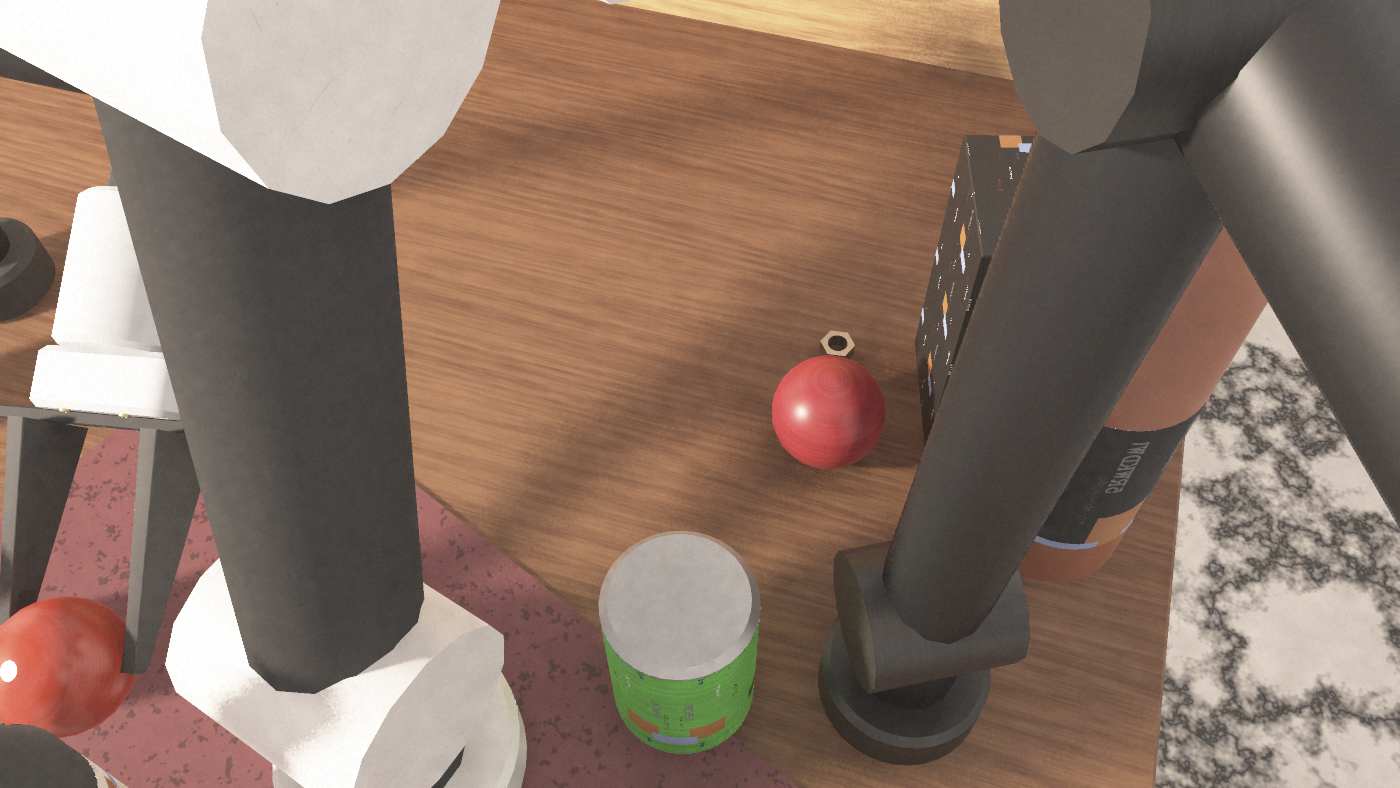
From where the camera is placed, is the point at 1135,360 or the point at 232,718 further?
the point at 232,718

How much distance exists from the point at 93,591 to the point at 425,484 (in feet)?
0.625

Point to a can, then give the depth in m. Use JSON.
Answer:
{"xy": [681, 639], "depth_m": 0.509}

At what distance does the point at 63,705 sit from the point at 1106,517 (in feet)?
1.634

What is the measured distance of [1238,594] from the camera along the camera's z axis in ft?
4.804

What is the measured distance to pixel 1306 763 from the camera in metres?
1.340

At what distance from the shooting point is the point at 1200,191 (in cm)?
25.1

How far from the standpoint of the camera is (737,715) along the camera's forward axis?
574 mm

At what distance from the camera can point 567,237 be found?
2.629 feet

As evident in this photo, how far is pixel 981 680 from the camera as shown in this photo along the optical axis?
57.7 centimetres

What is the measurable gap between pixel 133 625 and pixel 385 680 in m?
0.162

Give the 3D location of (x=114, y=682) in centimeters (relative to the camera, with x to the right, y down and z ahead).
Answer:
(-26.2, 12.9, 51.3)

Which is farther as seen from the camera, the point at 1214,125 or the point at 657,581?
the point at 657,581

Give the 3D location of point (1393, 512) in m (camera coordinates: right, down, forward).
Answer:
(0.131, 0.022, 0.216)

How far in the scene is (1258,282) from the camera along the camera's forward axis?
22.9 centimetres

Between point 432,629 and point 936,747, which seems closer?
point 432,629

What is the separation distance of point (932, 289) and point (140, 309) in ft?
1.399

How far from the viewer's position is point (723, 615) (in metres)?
0.515
